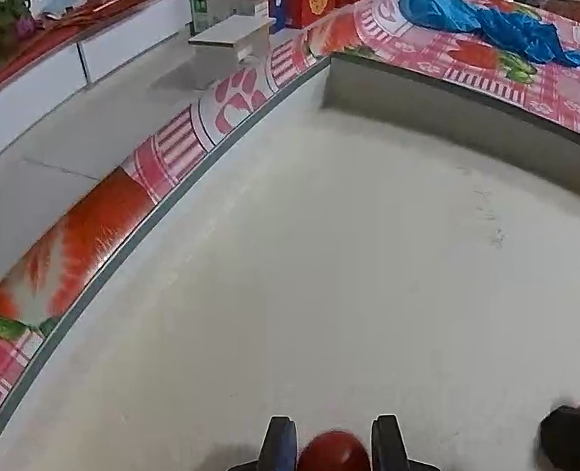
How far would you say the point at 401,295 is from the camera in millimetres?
173

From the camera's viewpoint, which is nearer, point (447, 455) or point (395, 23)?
point (447, 455)

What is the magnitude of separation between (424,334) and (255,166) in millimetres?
120

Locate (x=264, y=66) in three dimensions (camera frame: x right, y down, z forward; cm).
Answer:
(-1.7, -10.1, 25.0)

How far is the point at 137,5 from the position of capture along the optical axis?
1.487m

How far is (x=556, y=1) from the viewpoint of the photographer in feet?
2.217

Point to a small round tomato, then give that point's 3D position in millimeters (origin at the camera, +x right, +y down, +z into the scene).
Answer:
(333, 468), at (11, 64, 109)

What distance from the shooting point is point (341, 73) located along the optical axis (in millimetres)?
262

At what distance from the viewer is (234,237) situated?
19.6 centimetres

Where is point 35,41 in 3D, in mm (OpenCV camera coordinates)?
(-875, -705, 1238)

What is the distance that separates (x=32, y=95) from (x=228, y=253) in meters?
1.420

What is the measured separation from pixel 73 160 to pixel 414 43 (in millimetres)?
1128

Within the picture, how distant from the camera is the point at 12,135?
3.999 ft

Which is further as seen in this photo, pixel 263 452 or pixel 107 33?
pixel 107 33

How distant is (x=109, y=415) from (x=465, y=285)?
0.493 feet

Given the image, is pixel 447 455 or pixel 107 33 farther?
pixel 107 33

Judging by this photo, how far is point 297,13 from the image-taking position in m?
1.842

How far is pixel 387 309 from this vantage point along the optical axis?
16.8cm
